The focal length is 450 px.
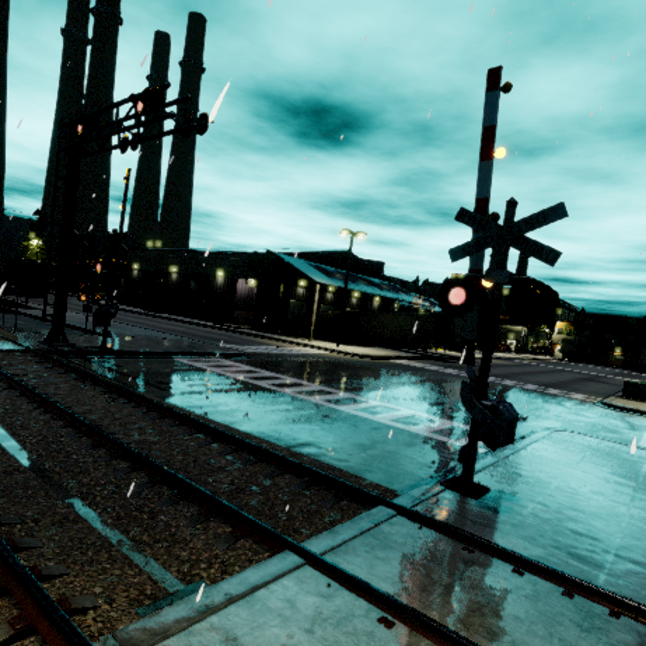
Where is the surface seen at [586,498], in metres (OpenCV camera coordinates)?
(4.99, 3.35, 8.41)

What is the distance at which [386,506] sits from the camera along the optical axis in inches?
263

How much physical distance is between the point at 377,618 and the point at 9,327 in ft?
84.2

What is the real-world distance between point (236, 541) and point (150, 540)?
1046 mm

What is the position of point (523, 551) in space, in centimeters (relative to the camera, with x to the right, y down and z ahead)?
(269, 309, 591)

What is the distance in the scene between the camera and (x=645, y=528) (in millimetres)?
7279

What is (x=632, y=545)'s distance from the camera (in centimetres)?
656

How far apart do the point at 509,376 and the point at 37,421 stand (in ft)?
111

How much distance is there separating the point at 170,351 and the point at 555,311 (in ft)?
58.0

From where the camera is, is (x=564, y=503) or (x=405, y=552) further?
(x=564, y=503)

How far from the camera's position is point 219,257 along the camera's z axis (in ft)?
164

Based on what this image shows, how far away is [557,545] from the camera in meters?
6.22

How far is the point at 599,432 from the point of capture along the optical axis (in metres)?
16.8

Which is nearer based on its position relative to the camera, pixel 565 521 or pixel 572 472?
pixel 565 521

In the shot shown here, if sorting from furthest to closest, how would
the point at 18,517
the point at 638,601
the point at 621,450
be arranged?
the point at 621,450 → the point at 18,517 → the point at 638,601

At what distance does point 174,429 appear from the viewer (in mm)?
9675

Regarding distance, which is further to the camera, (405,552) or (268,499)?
(268,499)

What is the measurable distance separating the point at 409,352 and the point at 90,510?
40487mm

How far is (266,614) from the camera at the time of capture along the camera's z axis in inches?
157

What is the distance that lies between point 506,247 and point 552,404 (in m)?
18.1

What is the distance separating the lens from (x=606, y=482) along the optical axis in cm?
957

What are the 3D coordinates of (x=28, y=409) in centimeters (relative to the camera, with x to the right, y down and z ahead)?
(-647, 193, 968)

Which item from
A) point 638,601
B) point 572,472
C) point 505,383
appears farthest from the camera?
point 505,383
